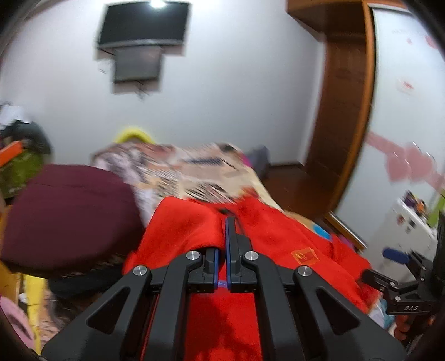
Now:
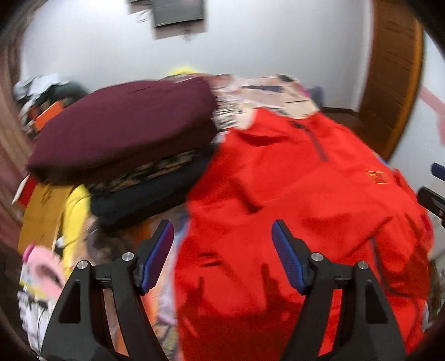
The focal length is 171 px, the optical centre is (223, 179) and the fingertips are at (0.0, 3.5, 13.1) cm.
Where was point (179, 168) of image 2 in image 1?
[116, 264]
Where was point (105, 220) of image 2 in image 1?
[61, 295]
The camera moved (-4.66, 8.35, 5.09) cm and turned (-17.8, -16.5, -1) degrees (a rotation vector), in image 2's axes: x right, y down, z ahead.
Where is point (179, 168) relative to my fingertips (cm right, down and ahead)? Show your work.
In image 1: (116, 264)
Lens distortion: too large to triangulate
Depth ≈ 26.9 cm
Right of the camera ≈ -7.1 cm
Down from the camera ≈ -1.7 cm
From the fingertips = (right, down, depth) - fingertips = (-7.1, -1.7, 26.9) - (0.0, 3.5, 13.1) = (-7.1, -5.2, 13.8) cm
If I closed now, would that point be between the fingertips? no
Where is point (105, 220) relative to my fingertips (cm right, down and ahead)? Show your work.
In image 1: (61, 295)
Lens distortion: too large to triangulate
Depth ≈ 25.6 cm
Right of the camera ≈ -21.8 cm
Down from the camera ≈ 7.6 cm
From the fingertips = (right, down, depth) - fingertips = (-21.8, 7.6, 25.6) - (0.0, 3.5, 13.1) = (-21.8, 4.1, 12.5) cm
If I closed now, would that point be between the fingertips? no
